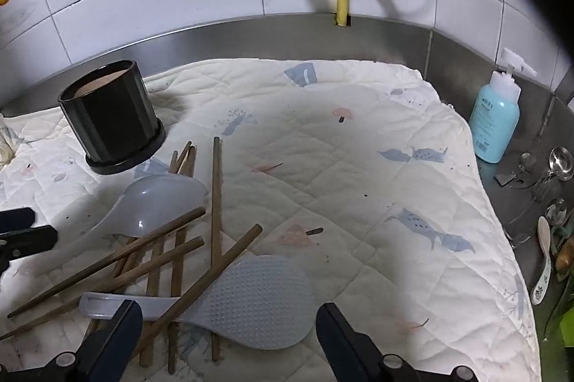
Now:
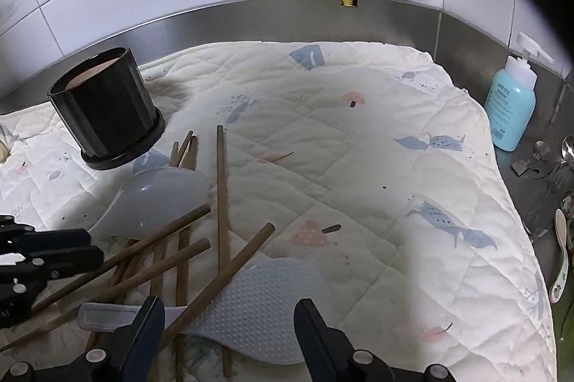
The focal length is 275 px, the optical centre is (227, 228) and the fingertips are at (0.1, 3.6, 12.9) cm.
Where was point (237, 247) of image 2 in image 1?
[227, 245]
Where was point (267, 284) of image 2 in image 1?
[254, 277]
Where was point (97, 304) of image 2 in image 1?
[97, 294]
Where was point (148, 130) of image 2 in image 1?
[150, 139]
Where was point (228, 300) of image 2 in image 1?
[218, 291]
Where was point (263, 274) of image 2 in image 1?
[250, 269]
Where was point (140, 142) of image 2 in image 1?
[142, 150]
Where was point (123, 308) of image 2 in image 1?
[121, 298]
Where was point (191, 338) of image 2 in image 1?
[183, 326]
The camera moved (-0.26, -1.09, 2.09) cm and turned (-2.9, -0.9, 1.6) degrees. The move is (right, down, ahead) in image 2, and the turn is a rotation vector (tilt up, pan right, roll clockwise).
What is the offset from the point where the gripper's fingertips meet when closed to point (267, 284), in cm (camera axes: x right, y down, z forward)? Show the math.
Same point in image 1: (254, 277)
Lens distortion: small
Without the rotation = (254, 277) rotated by (2.9, 0.9, -1.6) degrees = (259, 262)
Parallax in y = 262 - 284 = -22 px
Pixels from centre = 262 - 228 = 34 px
Depth = (focal length * move down - pixels from centre * move ahead) / parallax = (275 * (-1.09) - 34 * 2.09) / (-22) = (-299.75 - 71.06) / (-22) = -370.81 / (-22) = 16.9 cm
Right of the camera = (x - centre x) * depth / focal length = (267 - 227) * 16.9 / 275 = 2.5 cm
Down from the camera = (y - centre y) * depth / focal length = (284 - 228) * 16.9 / 275 = 3.4 cm
Offset = (right, down, depth) - fingertips = (2.5, 3.4, 16.9) - (0.1, 3.6, 12.9) = (2.4, -0.2, 4.0) cm
Between the fingers? no
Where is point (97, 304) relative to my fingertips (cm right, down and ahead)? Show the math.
Same point in image 1: (97, 294)
Lens distortion: large, but it has little effect on this depth
Without the rotation = (97, 294) rotated by (2.9, 0.9, -1.6) degrees = (105, 282)
Parallax in y = 282 - 304 = -22 px
Pixels from centre = 282 - 228 = 54 px
Depth = (focal length * move down - pixels from centre * move ahead) / parallax = (275 * (-1.09) - 54 * 2.09) / (-22) = (-299.75 - 112.86) / (-22) = -412.61 / (-22) = 18.8 cm
Right of the camera ~ -10.0 cm
Down from the camera ~ 5.9 cm
Offset = (right, down, depth) - fingertips = (-10.0, 5.9, 18.8) - (0.1, 3.6, 12.9) = (-10.1, 2.3, 5.9) cm
Between the fingers? no
